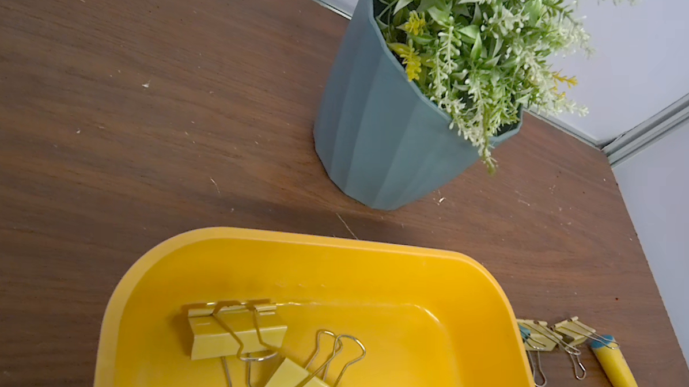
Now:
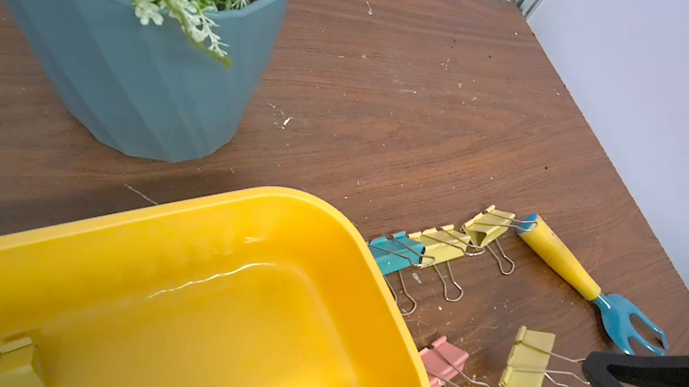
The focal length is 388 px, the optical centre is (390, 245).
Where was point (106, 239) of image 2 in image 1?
[366, 257]
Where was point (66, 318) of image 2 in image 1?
[295, 300]
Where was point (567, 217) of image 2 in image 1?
[628, 347]
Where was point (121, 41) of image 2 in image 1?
[421, 134]
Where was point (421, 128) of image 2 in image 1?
[529, 234]
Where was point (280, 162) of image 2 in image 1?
[432, 230]
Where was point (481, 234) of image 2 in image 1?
[568, 338]
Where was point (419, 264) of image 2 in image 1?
hidden
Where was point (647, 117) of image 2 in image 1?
out of view
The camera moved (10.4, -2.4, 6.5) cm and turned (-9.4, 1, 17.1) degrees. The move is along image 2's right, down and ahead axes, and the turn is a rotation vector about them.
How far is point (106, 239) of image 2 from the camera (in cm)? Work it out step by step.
In image 1: (366, 257)
Lens distortion: small
Without the rotation = (366, 257) rotated by (9.4, -1, -17.1) degrees = (354, 202)
Parallax in x = 354 - 106 = 248 px
Pixels from centre = 354 - 390 = -36 px
Depth = (focal length * move right - pixels from centre * move ahead) / parallax = (388 * 10.4 - (-36) * 6.5) / 248 = (4035.2 - (-234)) / 248 = 4269.2 / 248 = 17.2 cm
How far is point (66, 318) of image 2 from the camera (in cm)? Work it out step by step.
In image 1: (295, 300)
Lens distortion: small
Without the rotation = (295, 300) rotated by (9.4, -1, -17.1) degrees = (300, 263)
Parallax in x = 300 - 66 = 234 px
Pixels from centre = 300 - 390 = -90 px
Depth = (focal length * move right - pixels from centre * move ahead) / parallax = (388 * 10.4 - (-90) * 6.5) / 234 = (4035.2 - (-585)) / 234 = 4620.2 / 234 = 19.7 cm
